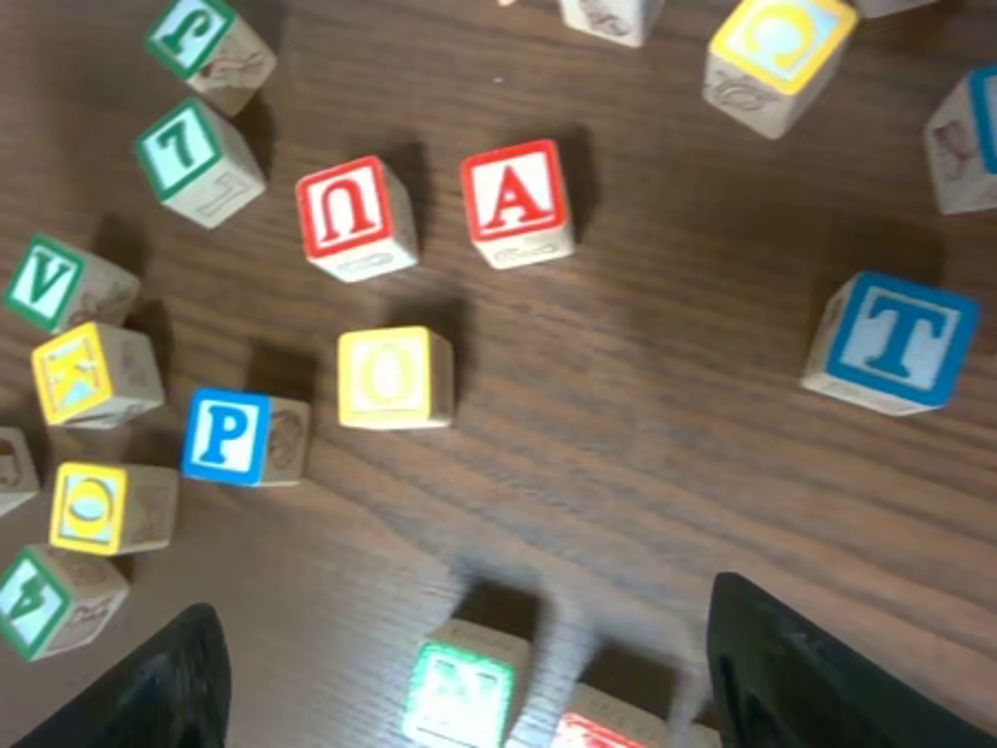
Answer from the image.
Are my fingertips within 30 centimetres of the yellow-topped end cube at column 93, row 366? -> Yes.
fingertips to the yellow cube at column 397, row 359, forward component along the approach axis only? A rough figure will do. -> 14 centimetres.
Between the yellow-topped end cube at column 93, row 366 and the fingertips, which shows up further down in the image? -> The fingertips.
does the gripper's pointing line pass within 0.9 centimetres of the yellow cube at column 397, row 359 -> No.
